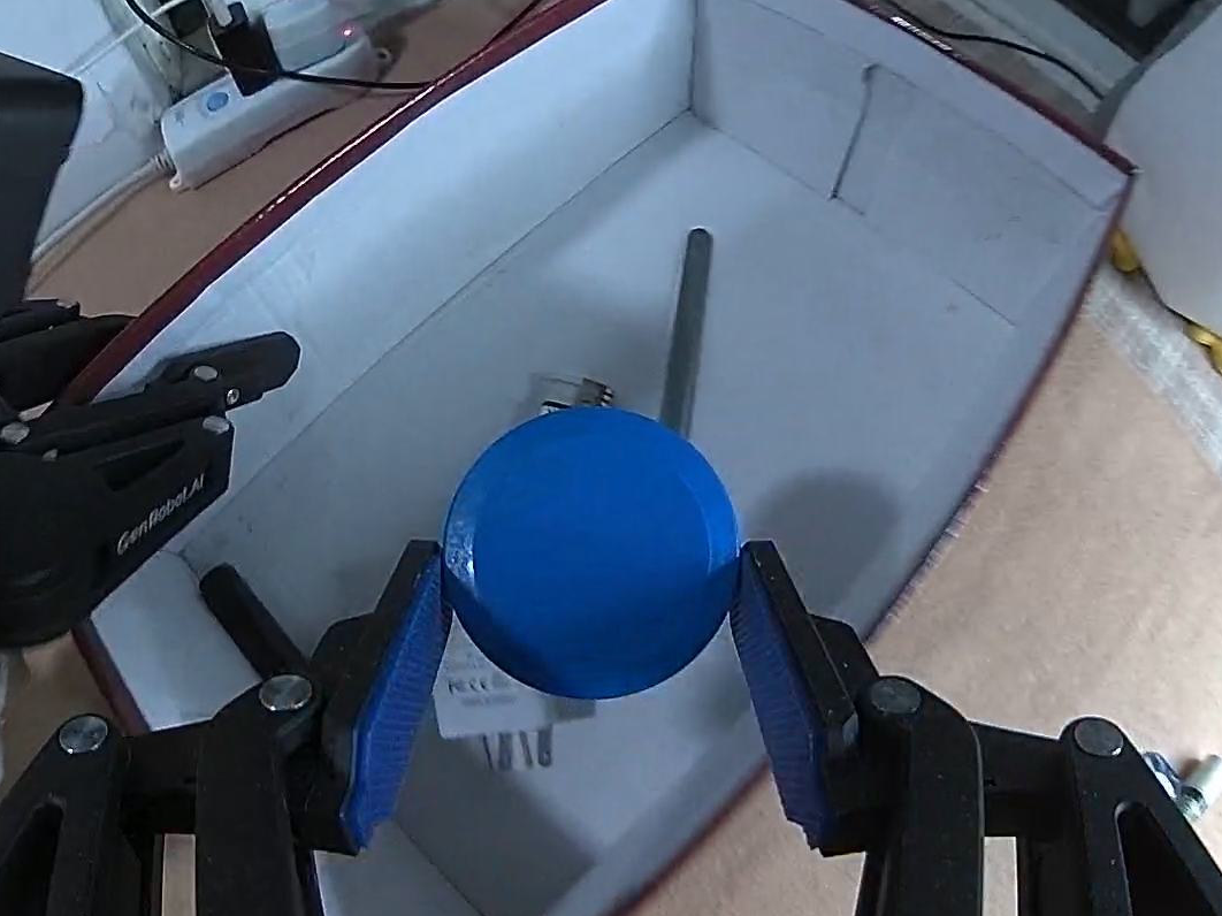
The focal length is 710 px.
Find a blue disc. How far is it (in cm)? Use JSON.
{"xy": [594, 533], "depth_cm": 11.2}
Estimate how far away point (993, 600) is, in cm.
21.4
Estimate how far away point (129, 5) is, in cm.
25.6
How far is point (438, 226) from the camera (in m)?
0.243
